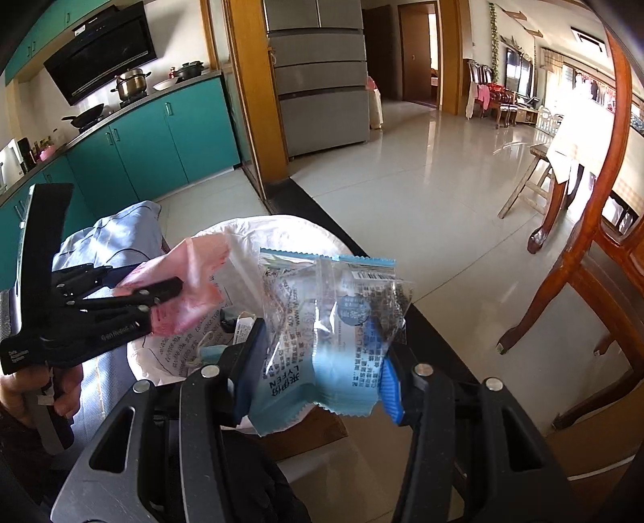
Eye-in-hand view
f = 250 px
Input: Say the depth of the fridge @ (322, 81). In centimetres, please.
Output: 140.6 cm
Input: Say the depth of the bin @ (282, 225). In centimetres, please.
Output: 34.4 cm
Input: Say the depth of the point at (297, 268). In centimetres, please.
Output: 11.3 cm
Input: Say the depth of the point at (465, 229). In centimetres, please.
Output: 102.9 cm
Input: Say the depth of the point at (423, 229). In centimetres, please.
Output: 106.1 cm
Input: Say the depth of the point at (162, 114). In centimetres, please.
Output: 120.7 cm
